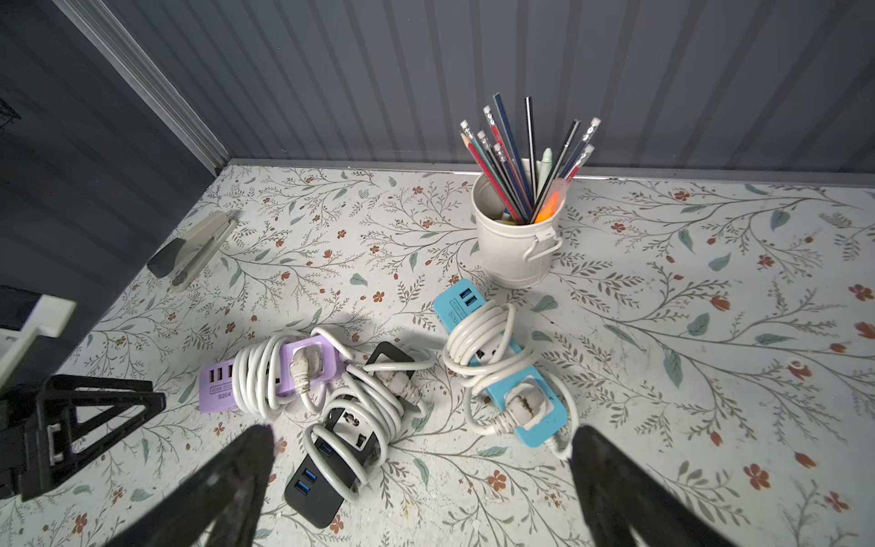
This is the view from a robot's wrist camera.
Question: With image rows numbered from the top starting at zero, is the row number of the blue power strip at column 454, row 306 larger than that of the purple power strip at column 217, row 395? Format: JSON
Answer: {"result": "no"}

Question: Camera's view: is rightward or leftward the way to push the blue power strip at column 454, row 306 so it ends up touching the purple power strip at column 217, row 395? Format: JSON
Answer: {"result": "leftward"}

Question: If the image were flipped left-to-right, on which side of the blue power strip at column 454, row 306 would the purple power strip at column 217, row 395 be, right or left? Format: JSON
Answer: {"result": "right"}

